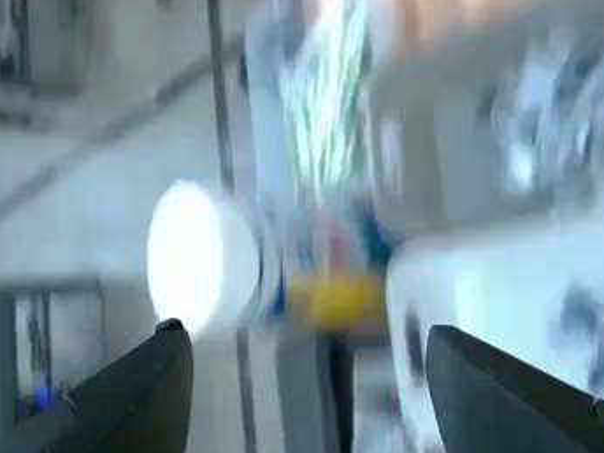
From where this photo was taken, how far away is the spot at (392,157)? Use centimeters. It's roughly 45.8 cm from the lens.
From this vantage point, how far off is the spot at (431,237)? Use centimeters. 43.4 cm or so.
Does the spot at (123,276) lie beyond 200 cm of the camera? Yes
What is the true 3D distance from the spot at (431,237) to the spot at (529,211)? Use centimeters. It's about 7.4 cm.
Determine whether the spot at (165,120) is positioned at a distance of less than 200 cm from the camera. No
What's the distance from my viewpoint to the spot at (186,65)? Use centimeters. I'd estimate 248.3 cm.
